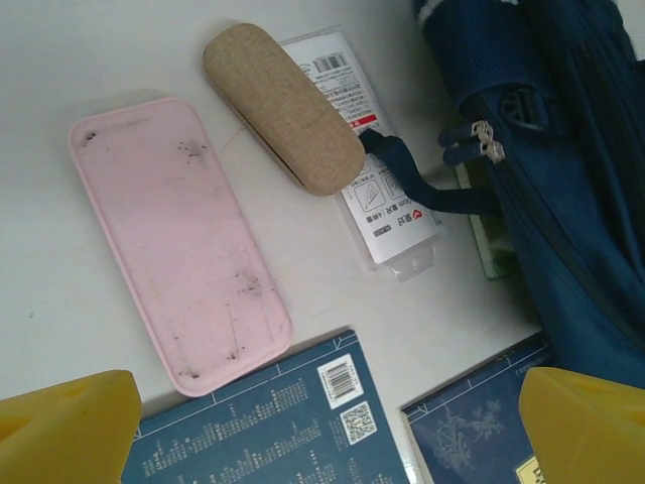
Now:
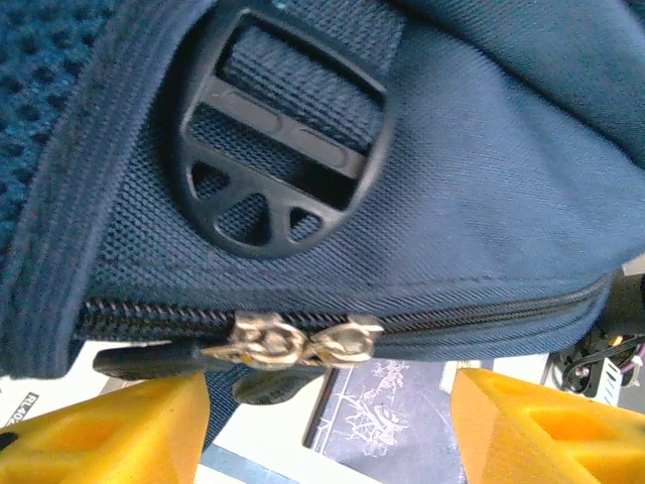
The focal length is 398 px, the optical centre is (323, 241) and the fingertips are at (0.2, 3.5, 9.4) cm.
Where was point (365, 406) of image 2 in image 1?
[454, 425]
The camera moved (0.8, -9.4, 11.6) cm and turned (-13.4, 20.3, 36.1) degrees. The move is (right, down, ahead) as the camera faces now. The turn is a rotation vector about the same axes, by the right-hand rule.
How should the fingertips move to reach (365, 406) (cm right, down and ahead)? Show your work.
Match in image 1: (454, 425)
Lens distortion: small
Corrected for the turn = (454, 425) rotated by (13.4, -20.3, -36.1) degrees = (358, 261)
Parallax in y = 261 - 406 = -145 px
Pixels from centre = 261 - 241 = 20 px
Depth = (focal length × move down - pixels from centre × move ahead) / parallax = (398 × (-9.4) - 20 × 11.6) / (-145) = (-3741.2 - 232) / (-145) = -3973.2 / (-145) = 27.4 cm
Right of the camera = (x - centre x) × depth / focal length = (365 - 323) × 27.4 / 398 = 2.9 cm
Down from the camera = (y - centre y) × depth / focal length = (406 - 241) × 27.4 / 398 = 11.4 cm
Offset = (right, down, depth) - fingertips = (2.9, 11.4, 27.4) - (0.2, 3.5, 9.4) = (2.7, 7.9, 18.0) cm
Is that point where the fingertips would close? no
